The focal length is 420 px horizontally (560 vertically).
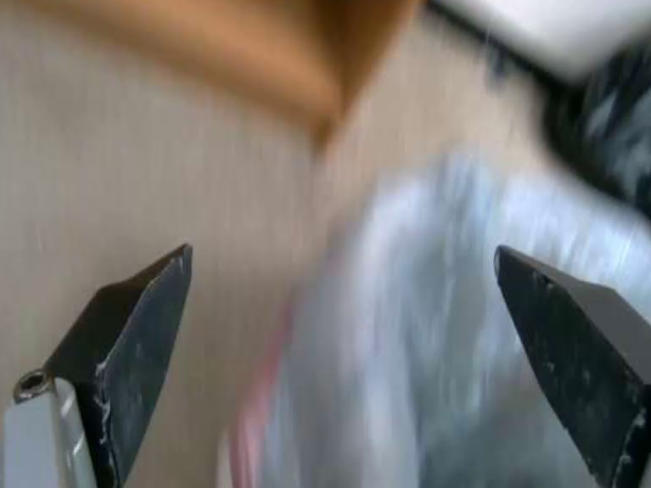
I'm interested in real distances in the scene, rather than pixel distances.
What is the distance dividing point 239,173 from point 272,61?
9.8cm

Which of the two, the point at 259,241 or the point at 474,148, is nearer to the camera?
the point at 259,241

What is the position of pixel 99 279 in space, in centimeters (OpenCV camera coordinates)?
(-19.9, 2.4, 35.5)

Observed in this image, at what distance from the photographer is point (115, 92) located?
0.421 m

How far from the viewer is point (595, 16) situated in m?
0.825

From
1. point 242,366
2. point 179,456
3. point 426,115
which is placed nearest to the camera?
point 179,456

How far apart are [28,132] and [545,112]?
0.905 m

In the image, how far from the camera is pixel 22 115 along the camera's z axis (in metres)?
0.369

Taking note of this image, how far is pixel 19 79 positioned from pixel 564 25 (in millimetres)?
913

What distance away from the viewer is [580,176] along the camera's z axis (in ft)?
2.792

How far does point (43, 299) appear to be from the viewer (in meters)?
0.328

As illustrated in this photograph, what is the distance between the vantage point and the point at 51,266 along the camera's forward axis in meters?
0.340

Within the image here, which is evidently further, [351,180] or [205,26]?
[351,180]

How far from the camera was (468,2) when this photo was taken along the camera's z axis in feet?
2.629

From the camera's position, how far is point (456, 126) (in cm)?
69.3

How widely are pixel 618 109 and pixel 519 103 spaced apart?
168 millimetres

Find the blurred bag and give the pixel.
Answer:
(449, 358)

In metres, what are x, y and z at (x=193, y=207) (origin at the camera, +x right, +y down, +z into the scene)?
(-0.137, -0.028, 0.423)
